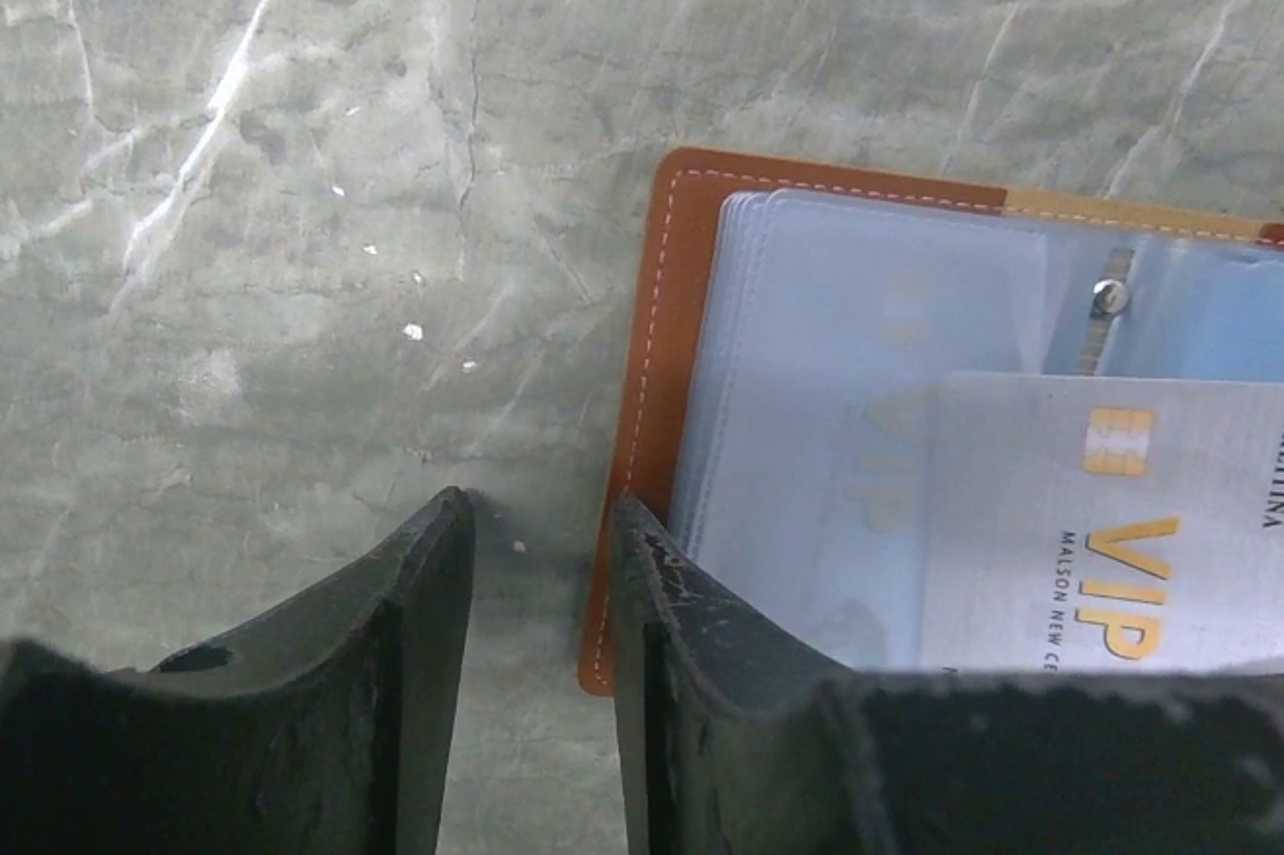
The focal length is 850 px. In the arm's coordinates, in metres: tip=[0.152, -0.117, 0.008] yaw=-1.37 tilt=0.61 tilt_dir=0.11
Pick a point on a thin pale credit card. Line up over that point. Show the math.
Thin pale credit card: pixel (1130, 506)
Going straight down, the gripper lands at: (538, 495)
Gap right in the image ≈ 0.098 m
Gap up in the image ≈ 0.006 m
Image right, in the arm's axes = (cos(yaw), sin(yaw)) = (cos(-1.37), sin(-1.37)) = (0.199, -0.980)
Image up, in the arm's axes = (-sin(yaw), cos(yaw)) = (0.980, 0.199)
Move = gap right × image right + gap up × image up = 0.098 × (0.199, -0.980) + 0.006 × (0.980, 0.199) = (0.025, -0.095) m
New position = tip + move = (0.152, -0.117) + (0.025, -0.095) = (0.177, -0.212) m
Distance to move = √(0.025² + (-0.095)²) = 0.098 m
Lined up to begin with (within 0.02 m)? 0.098 ≥ 0.02, so no
